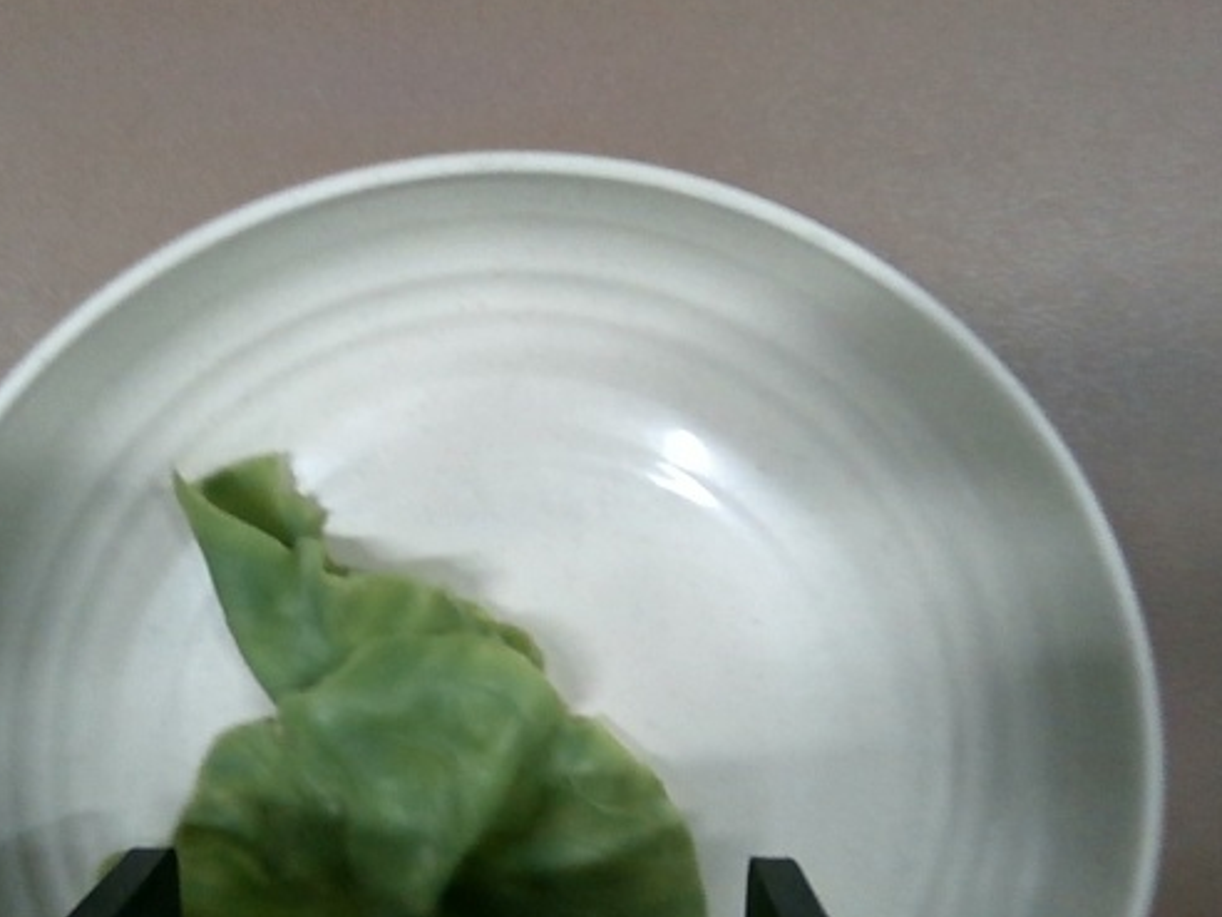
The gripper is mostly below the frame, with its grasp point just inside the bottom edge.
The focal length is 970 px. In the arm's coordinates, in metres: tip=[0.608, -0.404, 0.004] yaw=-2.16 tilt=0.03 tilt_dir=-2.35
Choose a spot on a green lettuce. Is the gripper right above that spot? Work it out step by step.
Green lettuce: at (443, 888)
Going straight down, the gripper lands at: (464, 901)
Gap right in the picture ≈ -0.002 m
Gap up in the picture ≈ 0.010 m
Picture right, in the arm's axes = (cos(yaw), sin(yaw)) = (cos(-2.16), sin(-2.16)) = (-0.556, -0.831)
Picture up, in the arm's axes = (-sin(yaw), cos(yaw)) = (0.831, -0.556)
Move = gap right × picture right + gap up × picture up = -0.002 × (-0.556, -0.831) + 0.010 × (0.831, -0.556) = (0.009, -0.004) m
Target = tip + move = (0.608, -0.404) + (0.009, -0.004) = (0.617, -0.408) m
Length of the move = √(0.009² + (-0.004)²) = 0.010 m
Lined up (within 0.02 m)? 0.010 < 0.02, so yes
